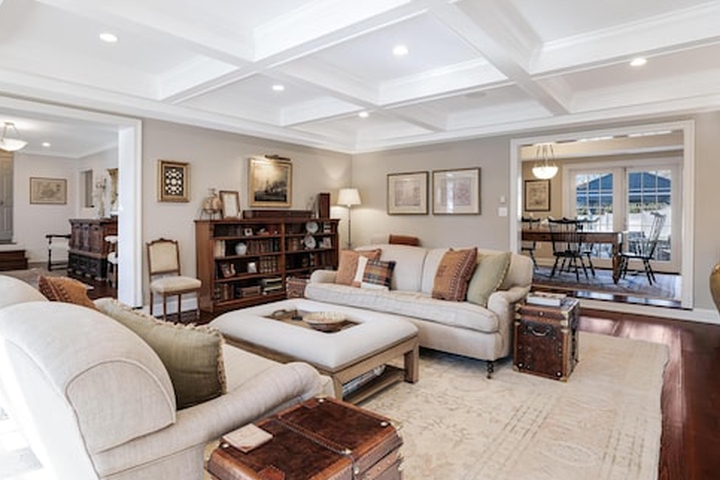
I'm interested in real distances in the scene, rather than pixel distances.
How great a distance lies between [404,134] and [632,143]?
14.1 ft

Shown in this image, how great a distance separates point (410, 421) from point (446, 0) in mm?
2467

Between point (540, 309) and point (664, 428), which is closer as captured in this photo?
point (664, 428)

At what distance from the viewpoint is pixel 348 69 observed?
4176 mm

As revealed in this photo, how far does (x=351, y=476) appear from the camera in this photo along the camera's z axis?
1231mm

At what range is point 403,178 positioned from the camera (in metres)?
7.00

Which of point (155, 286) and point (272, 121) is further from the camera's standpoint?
point (272, 121)

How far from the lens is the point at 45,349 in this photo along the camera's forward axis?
108 centimetres

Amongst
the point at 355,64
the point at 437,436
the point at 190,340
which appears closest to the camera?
the point at 190,340

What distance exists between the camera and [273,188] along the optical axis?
631 cm

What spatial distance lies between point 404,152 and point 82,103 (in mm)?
4559

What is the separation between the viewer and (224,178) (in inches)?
225

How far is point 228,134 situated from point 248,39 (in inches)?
103

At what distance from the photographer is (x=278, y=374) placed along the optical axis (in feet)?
5.38

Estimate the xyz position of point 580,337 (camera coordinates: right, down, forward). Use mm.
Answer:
(2119, 931, 4138)

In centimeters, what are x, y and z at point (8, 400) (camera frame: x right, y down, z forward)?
(-169, 77, 201)

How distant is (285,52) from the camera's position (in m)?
3.17

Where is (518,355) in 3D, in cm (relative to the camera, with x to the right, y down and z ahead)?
(119, 87, 325)

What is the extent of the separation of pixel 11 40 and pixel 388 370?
13.3ft

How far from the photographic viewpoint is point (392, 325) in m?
2.90

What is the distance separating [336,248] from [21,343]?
19.5 feet

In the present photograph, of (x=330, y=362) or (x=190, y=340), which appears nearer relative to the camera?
(x=190, y=340)

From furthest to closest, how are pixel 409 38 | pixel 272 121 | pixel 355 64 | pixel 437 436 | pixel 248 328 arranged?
pixel 272 121, pixel 355 64, pixel 409 38, pixel 248 328, pixel 437 436
